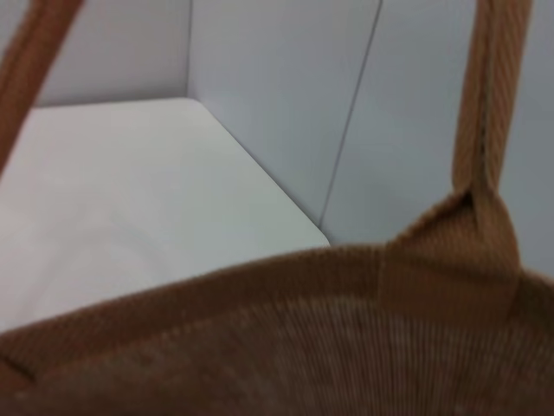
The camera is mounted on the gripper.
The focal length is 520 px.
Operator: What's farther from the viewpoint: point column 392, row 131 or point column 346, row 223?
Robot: Point column 346, row 223.
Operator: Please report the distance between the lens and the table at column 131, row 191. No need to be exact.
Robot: 60 centimetres.
